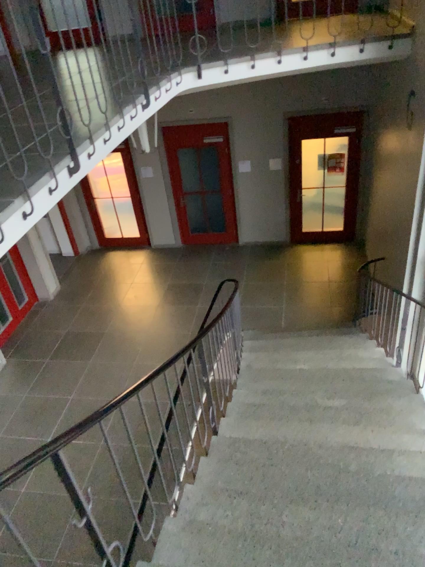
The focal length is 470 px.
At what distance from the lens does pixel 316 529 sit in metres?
2.25

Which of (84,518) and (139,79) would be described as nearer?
(84,518)

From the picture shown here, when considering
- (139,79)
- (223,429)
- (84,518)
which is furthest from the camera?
(139,79)

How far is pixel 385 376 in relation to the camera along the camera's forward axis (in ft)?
14.8

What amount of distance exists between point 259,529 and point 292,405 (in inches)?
64.7

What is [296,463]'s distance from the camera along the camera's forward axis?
9.47ft

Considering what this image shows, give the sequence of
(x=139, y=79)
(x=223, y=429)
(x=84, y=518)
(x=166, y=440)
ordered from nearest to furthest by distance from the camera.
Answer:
(x=84, y=518) < (x=166, y=440) < (x=223, y=429) < (x=139, y=79)

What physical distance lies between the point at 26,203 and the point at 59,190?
32 centimetres

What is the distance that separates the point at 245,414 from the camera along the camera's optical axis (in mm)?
3656

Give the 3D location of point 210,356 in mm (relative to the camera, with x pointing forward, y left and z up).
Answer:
(3562, 9, -603)

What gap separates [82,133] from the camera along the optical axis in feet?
10.2

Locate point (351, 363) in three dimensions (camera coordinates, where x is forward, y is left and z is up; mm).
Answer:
(4887, -1468, -897)

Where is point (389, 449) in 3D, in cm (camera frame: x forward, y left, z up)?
(300, -114, -110)

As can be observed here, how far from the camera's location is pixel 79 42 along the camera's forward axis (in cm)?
285

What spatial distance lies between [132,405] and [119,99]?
245 cm

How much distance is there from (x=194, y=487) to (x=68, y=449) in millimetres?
1396

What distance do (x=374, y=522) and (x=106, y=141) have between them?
2.95 meters

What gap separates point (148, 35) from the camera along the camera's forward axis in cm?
393

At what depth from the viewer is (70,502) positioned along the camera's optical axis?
1509 millimetres

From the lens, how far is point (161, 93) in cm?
422

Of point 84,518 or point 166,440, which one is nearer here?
point 84,518

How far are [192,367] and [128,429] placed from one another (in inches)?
40.4
